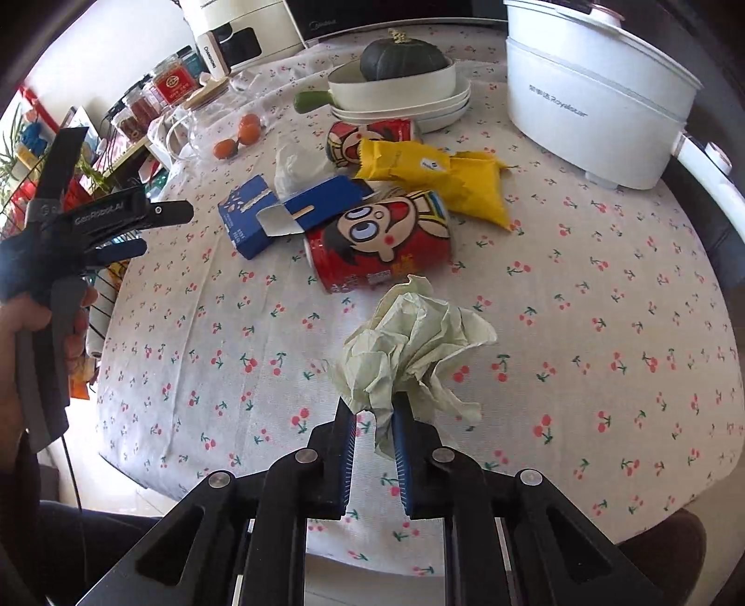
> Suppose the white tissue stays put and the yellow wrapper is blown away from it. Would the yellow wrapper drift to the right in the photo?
yes
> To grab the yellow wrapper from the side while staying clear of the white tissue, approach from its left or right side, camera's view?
right
